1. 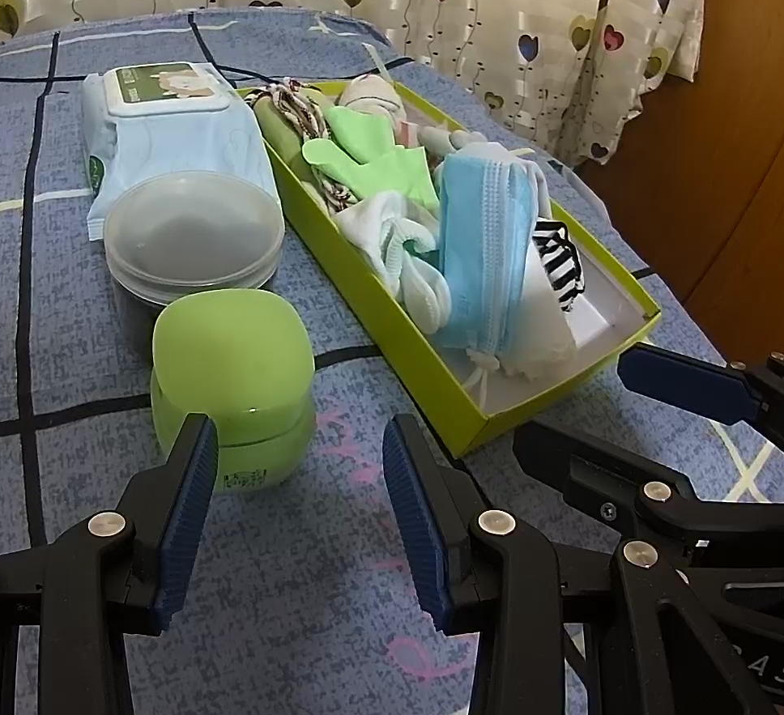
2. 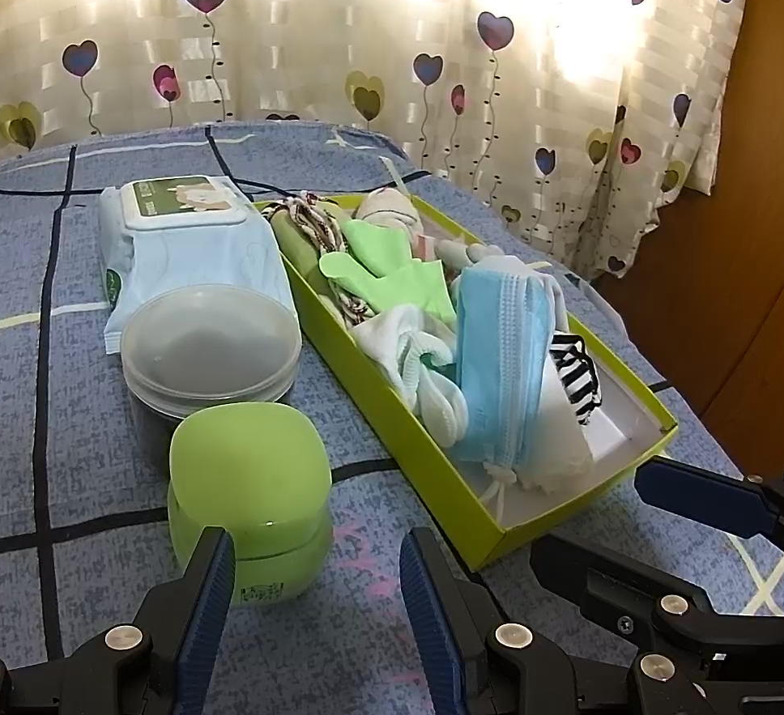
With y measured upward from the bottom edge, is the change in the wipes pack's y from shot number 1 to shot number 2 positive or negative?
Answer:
Negative.
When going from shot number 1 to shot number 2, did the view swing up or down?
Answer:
Up.
